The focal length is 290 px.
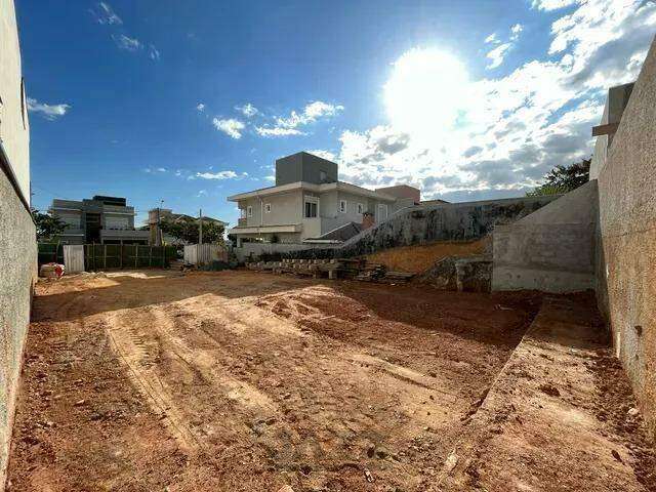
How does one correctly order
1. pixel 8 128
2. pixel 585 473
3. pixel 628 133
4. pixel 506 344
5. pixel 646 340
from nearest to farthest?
pixel 585 473 → pixel 646 340 → pixel 628 133 → pixel 506 344 → pixel 8 128

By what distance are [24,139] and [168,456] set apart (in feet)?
37.6

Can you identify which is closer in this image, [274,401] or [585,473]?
[585,473]

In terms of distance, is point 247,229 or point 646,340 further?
point 247,229

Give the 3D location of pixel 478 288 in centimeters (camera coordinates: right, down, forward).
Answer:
(490, 139, 946)

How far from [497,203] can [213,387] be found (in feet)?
36.6

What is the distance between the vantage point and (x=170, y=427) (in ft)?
8.86

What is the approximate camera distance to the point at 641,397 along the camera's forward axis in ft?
8.14

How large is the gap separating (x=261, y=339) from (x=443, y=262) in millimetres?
8087

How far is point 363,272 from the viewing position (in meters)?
13.4

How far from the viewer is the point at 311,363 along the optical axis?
413 centimetres

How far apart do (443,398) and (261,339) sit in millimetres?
3154

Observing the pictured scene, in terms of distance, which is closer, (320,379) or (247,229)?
(320,379)

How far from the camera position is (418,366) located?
399cm

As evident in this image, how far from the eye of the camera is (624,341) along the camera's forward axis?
10.7 feet

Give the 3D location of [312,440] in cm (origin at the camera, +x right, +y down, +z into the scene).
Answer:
(-14, 168, 251)

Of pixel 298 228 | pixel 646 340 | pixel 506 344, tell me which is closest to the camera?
pixel 646 340

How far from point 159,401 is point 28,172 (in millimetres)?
12300

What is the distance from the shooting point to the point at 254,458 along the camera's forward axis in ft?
7.57

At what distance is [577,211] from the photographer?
25.4 feet

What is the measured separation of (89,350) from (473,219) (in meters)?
11.8

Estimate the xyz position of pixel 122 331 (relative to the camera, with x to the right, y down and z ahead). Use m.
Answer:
(-4.01, 1.67, 5.66)

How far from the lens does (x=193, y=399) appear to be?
3184 millimetres
